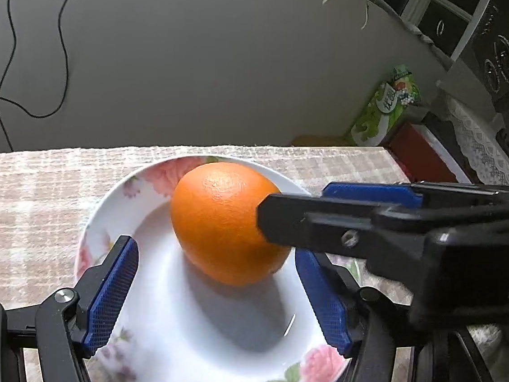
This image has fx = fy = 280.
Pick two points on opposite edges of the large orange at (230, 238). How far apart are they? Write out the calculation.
Real size ≈ 7.3 cm
Endpoints: (217, 158), (239, 286)
Size in pixels = sqrt((239 - 217)^2 + (286 - 158)^2) = 130 px
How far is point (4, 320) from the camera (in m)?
0.056
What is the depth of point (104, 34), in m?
0.394
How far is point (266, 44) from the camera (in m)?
0.514
